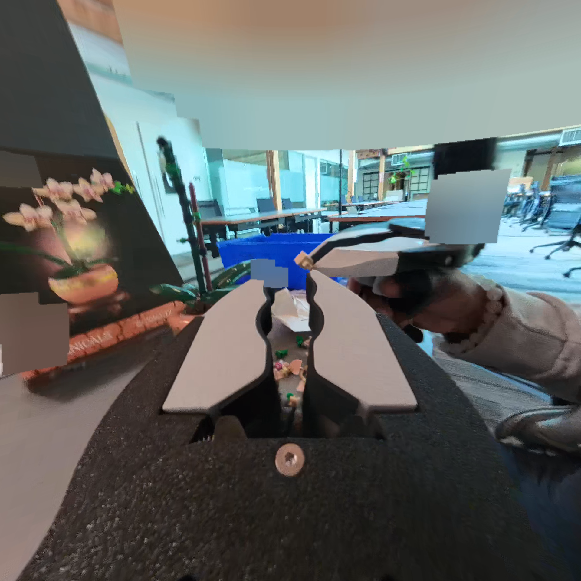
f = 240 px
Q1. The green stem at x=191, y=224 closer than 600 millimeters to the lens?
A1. Yep

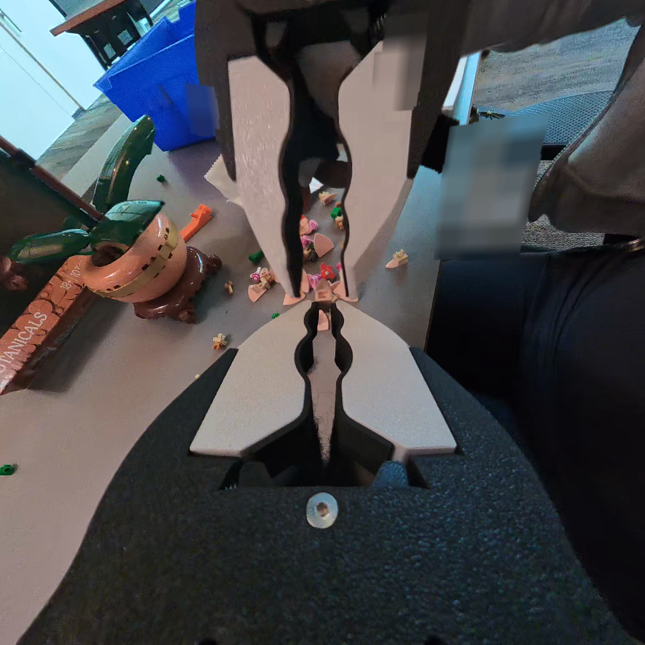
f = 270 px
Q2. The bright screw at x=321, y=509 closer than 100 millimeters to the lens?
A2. Yep

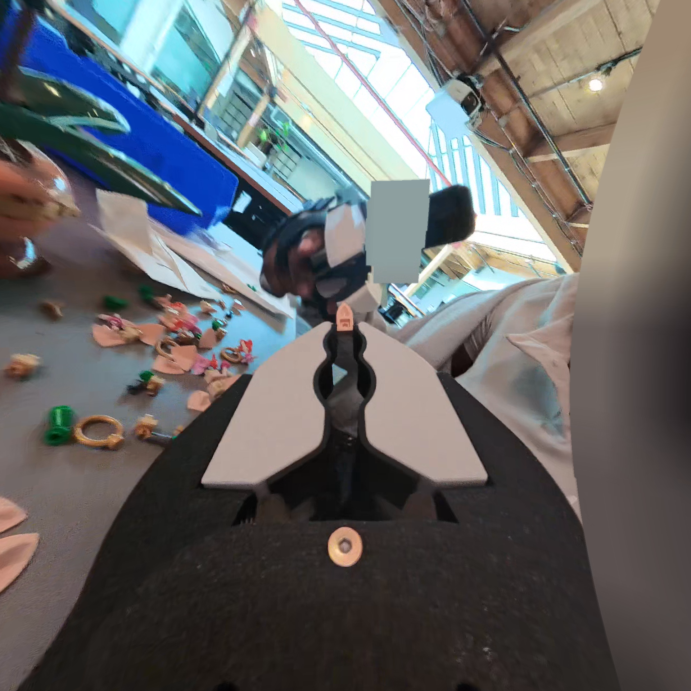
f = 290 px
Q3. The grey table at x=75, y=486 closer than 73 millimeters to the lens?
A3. Nope

